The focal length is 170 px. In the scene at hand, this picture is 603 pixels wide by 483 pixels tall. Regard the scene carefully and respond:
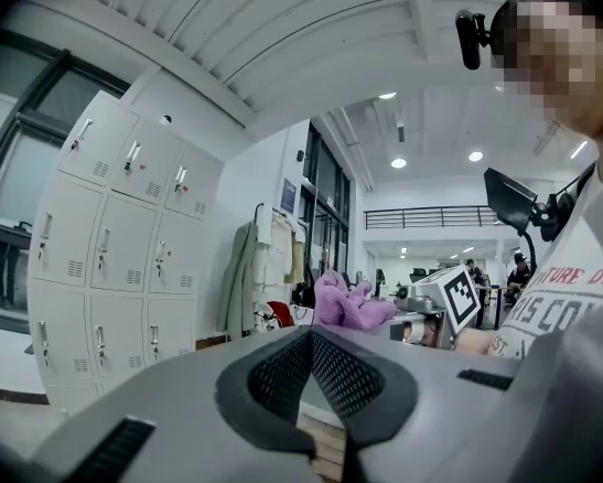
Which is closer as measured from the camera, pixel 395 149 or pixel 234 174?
pixel 234 174

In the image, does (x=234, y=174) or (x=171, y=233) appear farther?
(x=234, y=174)

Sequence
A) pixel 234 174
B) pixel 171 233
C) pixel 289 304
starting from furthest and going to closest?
pixel 289 304
pixel 234 174
pixel 171 233

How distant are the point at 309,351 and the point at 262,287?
5.383ft

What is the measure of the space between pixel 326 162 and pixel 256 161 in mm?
3277

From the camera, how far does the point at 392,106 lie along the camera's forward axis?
3175 millimetres

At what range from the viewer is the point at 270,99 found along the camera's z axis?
59.53 inches

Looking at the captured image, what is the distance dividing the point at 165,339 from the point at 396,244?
20.498 feet

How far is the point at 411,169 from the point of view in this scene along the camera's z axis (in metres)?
4.89

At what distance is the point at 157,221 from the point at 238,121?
1613mm

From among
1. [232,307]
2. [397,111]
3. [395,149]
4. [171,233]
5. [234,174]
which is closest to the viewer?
[171,233]

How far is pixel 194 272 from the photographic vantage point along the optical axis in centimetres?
87.0

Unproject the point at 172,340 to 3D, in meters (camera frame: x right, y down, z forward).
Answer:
(-0.707, 0.530, 0.698)

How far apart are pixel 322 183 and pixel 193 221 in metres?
3.91

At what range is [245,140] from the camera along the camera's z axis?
1.78 meters

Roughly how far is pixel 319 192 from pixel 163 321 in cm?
392.3

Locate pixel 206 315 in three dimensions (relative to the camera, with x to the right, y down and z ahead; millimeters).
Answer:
(-849, 658, 1302)

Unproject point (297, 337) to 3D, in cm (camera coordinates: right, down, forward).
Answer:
(-0.3, 5.6, 8.8)

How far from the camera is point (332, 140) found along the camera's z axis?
13.887 ft

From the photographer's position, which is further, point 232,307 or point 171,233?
point 232,307

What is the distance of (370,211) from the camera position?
587.1 centimetres

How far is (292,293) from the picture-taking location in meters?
2.38

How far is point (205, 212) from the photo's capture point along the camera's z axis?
94.7 centimetres
